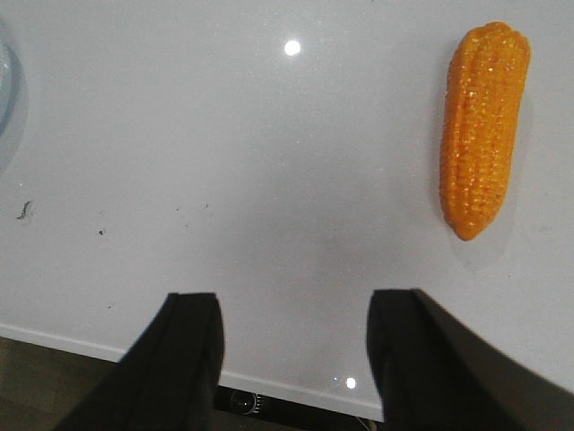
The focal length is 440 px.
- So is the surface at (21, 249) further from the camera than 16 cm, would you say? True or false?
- true
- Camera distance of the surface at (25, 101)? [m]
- It's roughly 0.381 m from the lens.
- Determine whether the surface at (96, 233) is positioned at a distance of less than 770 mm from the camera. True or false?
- true
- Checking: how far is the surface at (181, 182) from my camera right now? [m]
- It's roughly 0.337 m from the lens.
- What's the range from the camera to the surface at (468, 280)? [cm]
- 28.4 cm from the camera.
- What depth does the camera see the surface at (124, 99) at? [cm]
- It's about 36.2 cm away.
